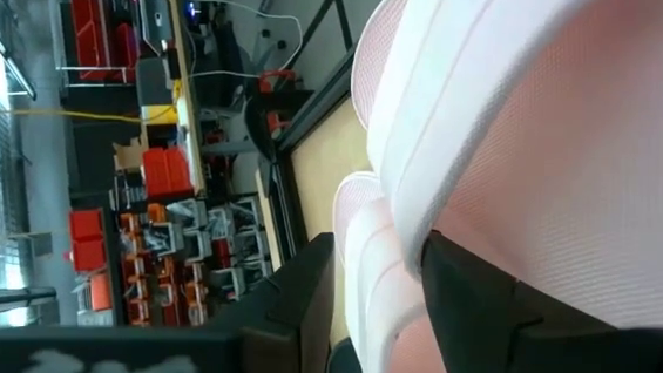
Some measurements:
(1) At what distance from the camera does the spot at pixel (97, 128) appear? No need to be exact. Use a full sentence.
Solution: The spot at pixel (97, 128) sits 436 centimeters from the camera.
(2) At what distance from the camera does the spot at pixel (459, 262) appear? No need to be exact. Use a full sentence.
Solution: The spot at pixel (459, 262) sits 8 centimeters from the camera.
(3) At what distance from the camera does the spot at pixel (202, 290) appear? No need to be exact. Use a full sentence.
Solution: The spot at pixel (202, 290) sits 189 centimeters from the camera.
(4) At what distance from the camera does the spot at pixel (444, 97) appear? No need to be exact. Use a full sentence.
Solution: The spot at pixel (444, 97) sits 11 centimeters from the camera.
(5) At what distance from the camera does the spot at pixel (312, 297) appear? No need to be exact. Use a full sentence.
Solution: The spot at pixel (312, 297) sits 7 centimeters from the camera.
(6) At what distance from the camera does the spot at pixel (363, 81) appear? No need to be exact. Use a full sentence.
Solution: The spot at pixel (363, 81) sits 19 centimeters from the camera.
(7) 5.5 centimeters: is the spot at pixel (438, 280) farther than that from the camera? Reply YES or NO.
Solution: YES
